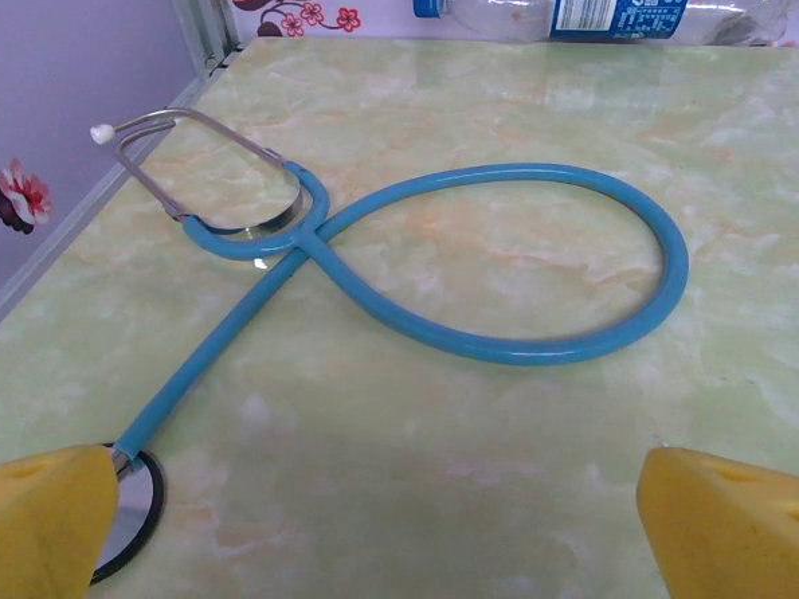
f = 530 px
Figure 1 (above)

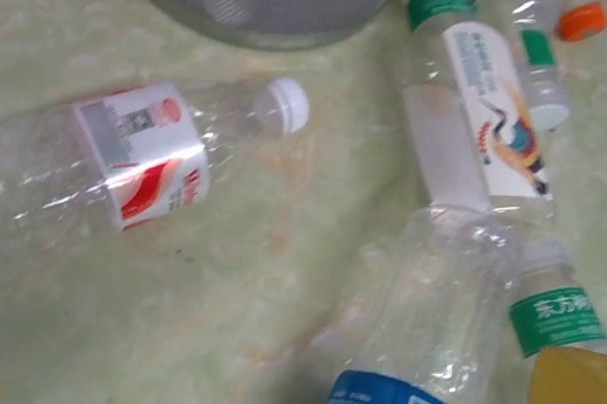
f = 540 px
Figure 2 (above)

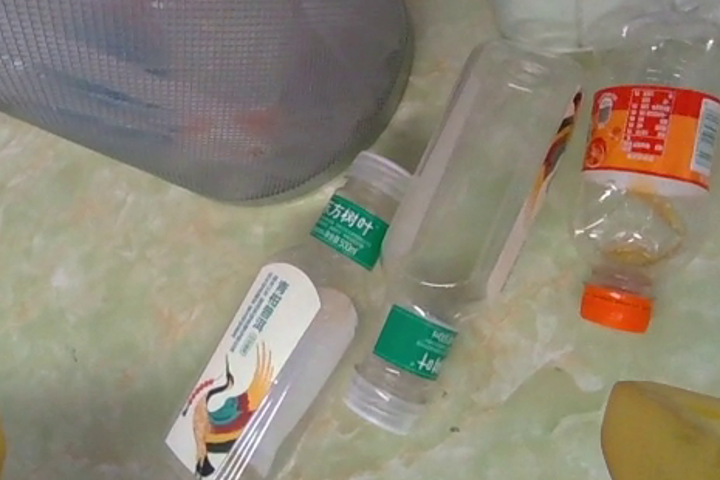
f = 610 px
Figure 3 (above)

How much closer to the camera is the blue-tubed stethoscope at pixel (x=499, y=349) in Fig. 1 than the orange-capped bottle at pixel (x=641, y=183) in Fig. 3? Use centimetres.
7.7
